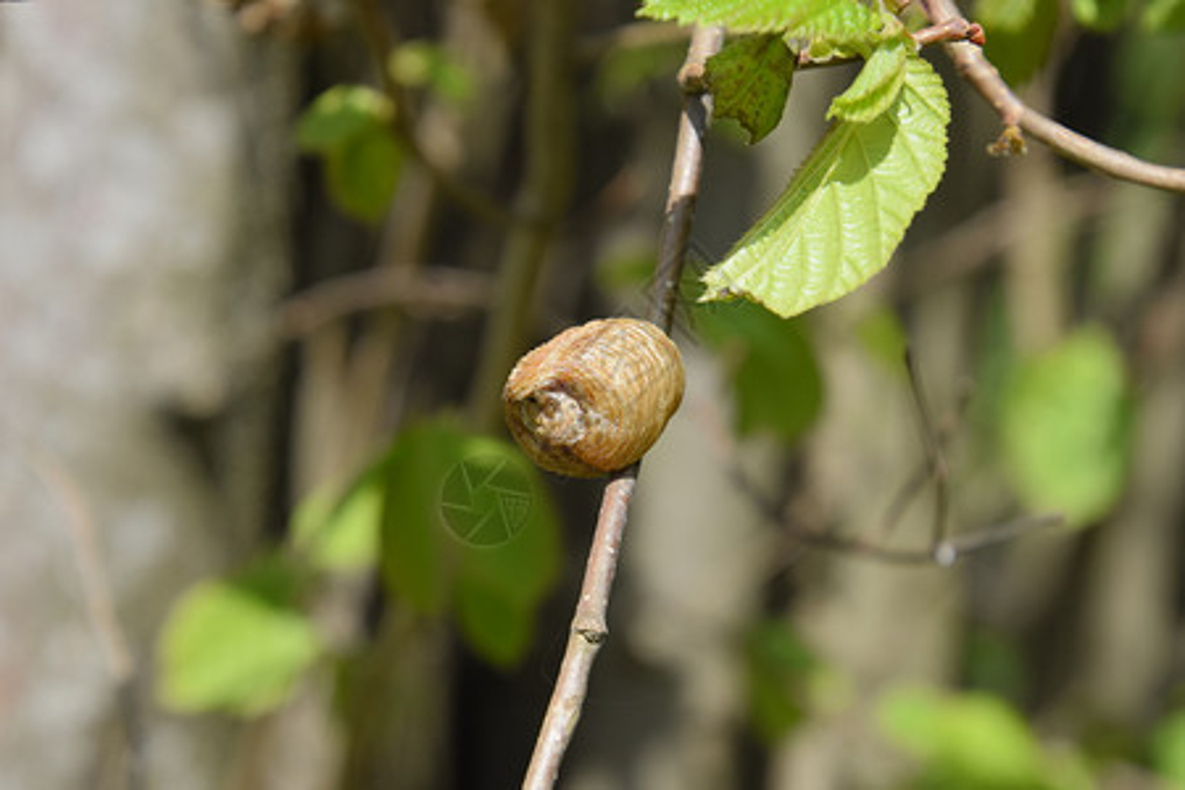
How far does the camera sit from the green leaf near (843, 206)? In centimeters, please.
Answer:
27.2 centimeters.
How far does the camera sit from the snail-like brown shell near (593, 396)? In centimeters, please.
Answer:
26.5 centimeters.
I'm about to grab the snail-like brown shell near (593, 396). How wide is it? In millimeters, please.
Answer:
24 millimeters.
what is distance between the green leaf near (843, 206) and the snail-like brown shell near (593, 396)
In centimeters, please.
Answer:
4.2 centimeters.
